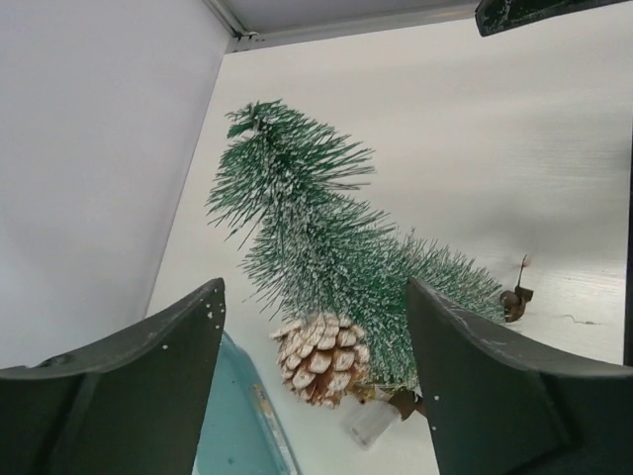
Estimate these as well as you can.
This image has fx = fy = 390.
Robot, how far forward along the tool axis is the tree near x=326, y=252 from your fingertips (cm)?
Roughly 4.4 centimeters ahead of the tips.

